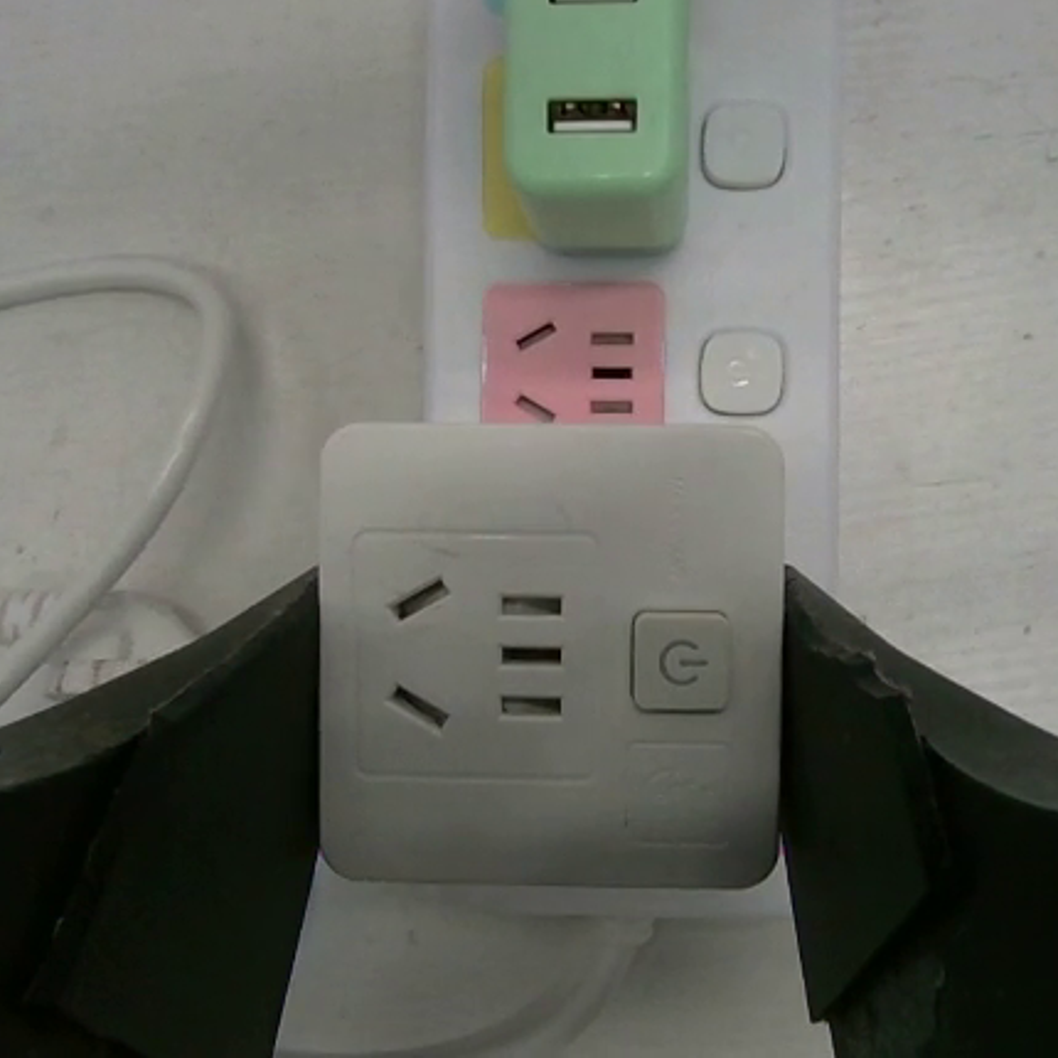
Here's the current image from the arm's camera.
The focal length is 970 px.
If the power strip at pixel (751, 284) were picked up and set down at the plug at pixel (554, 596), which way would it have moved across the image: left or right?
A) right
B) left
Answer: B) left
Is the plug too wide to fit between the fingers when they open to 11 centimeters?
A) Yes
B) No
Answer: B) No
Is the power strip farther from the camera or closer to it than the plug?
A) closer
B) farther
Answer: B) farther
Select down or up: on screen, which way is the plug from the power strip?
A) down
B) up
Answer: A) down
